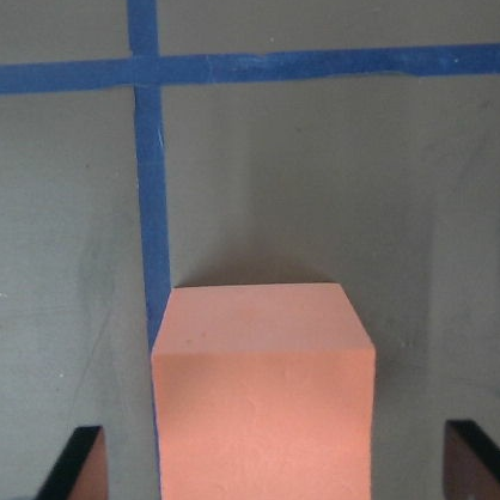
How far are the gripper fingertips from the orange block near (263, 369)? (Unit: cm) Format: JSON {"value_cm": 2.4}
